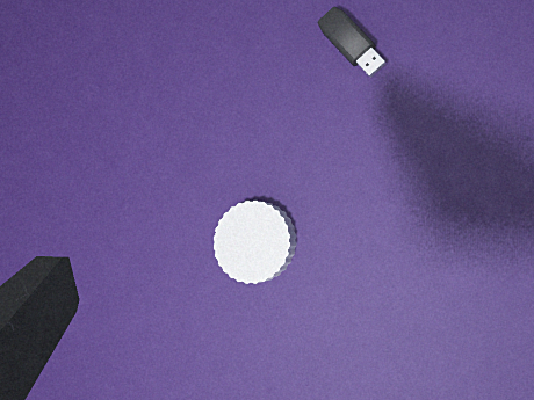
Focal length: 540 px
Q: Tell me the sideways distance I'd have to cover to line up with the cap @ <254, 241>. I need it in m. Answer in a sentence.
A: The horizontal offset in the image from the tool tip to the cap @ <254, 241> is 0.050 m to the left.
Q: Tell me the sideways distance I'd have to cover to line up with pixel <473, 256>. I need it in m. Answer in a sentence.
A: The horizontal offset in the image from the tool tip to pixel <473, 256> is 0.067 m to the right.
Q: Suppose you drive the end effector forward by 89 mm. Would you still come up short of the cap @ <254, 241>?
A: Yes
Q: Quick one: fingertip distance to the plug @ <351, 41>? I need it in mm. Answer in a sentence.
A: The distance separating the plug @ <351, 41> from the fingertips is 224 mm.
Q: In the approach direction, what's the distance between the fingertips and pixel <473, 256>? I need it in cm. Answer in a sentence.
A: The remaining forward travel before the fingers are even with pixel <473, 256> is 15.1 cm.
